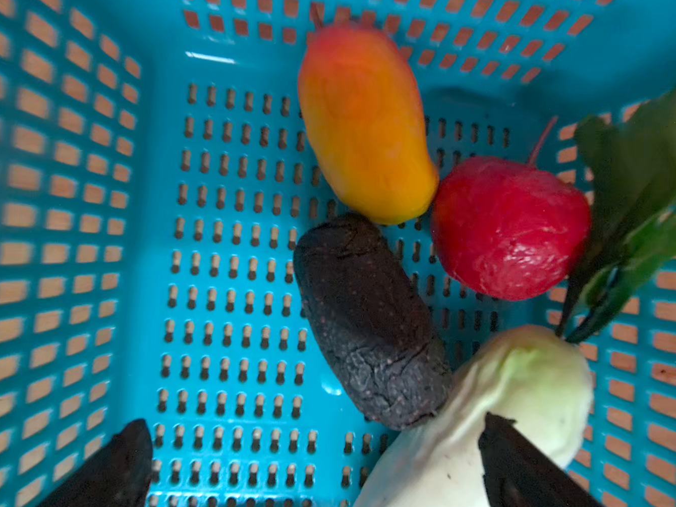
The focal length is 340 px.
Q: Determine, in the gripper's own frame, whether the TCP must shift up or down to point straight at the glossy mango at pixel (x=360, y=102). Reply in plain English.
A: For pointing at the glossy mango at pixel (x=360, y=102), the required vertical shift in gripper coordinates is up.
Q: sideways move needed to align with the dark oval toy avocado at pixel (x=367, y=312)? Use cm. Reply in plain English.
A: The left/right displacement of the dark oval toy avocado at pixel (x=367, y=312) relative to the tool tip is 2.0 cm to the right.
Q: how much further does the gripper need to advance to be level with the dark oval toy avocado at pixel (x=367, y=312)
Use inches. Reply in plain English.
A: The forward distance from the fingertips along the gripper's pointing direction to the dark oval toy avocado at pixel (x=367, y=312) is 1.5 in.
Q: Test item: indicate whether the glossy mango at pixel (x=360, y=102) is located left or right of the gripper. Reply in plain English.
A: With the gripper as reference, the glossy mango at pixel (x=360, y=102) sits to the right.
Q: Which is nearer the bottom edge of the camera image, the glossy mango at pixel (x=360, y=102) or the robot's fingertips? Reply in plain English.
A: The robot's fingertips are closer to the bottom edge than the glossy mango at pixel (x=360, y=102).
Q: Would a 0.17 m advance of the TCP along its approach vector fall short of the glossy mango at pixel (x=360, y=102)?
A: no
